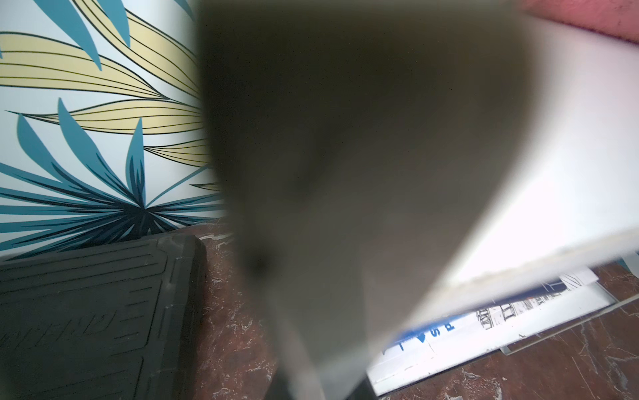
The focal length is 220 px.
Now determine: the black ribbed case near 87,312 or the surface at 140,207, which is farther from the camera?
The surface at 140,207.
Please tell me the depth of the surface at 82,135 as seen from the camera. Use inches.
Approx. 12.5 in.
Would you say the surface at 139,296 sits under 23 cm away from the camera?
Nope.
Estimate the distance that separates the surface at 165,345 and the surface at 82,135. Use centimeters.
Approx. 29.8 cm.
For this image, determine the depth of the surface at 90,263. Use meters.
Approx. 0.316 m.
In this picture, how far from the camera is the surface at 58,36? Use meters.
Approx. 0.255 m.
